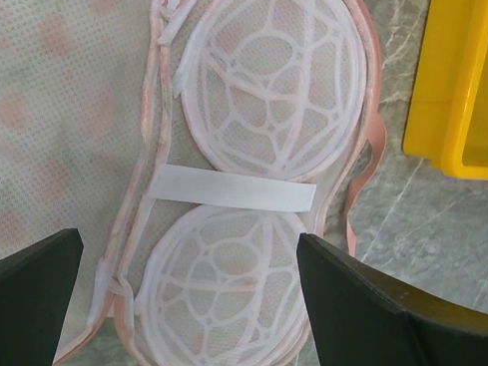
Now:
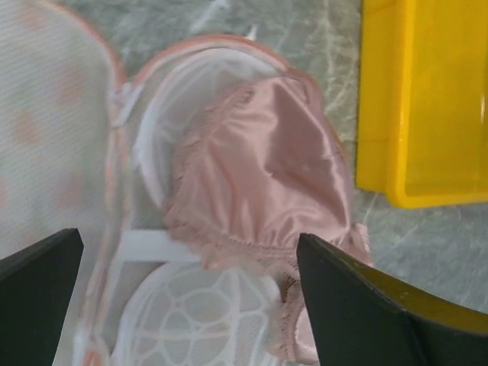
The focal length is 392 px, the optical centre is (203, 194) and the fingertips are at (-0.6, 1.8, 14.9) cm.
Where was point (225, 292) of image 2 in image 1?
[256, 245]
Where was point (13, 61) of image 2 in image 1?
out of view
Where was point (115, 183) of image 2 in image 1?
[153, 110]
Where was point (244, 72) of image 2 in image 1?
[306, 0]
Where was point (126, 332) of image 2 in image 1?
[152, 276]
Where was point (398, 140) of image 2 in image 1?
[464, 102]
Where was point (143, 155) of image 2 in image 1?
[186, 81]
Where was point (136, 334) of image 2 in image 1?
[162, 280]
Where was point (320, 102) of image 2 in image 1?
[379, 53]
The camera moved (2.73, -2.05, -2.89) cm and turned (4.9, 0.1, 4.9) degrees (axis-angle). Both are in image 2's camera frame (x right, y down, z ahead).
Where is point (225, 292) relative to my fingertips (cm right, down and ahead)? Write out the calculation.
Same point in image 1: (256, 245)
Lens distortion: small
With the camera's turn undone = (256, 245) rotated by (-4.9, -0.1, -4.9) degrees = (262, 275)
Parallax in x = 262 - 225 = 37 px
Pixels from centre = 262 - 203 = 59 px
Depth = (focal length · move right - pixels from centre · move ahead) / parallax = (392 · 2.73 - 59 · (-2.89)) / 37 = (1070.16 - (-170.51)) / 37 = 1240.67 / 37 = 33.5 cm
Right of the camera = (x - centre x) · depth / focal length = (225 - 203) · 33.5 / 392 = 1.9 cm
Down from the camera = (y - centre y) · depth / focal length = (292 - 194) · 33.5 / 392 = 8.4 cm
Offset = (right, down, depth) - fingertips = (1.9, 8.4, 33.5) - (-0.6, 1.8, 14.9) = (2.5, 6.6, 18.6) cm
Is that point where the fingertips would close? no
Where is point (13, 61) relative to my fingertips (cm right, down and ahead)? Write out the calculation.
Same point in image 1: out of view, so can't triangulate
Depth ≈ 25.5 cm
Right of the camera = (x - centre x) · depth / focal length = (13 - 203) · 25.5 / 392 = -12.4 cm
Down from the camera = (y - centre y) · depth / focal length = (61 - 194) · 25.5 / 392 = -8.7 cm
Offset = (right, down, depth) - fingertips = (-12.4, -8.7, 25.5) - (-0.6, 1.8, 14.9) = (-11.8, -10.5, 10.6) cm
Is that point where the fingertips would close? no
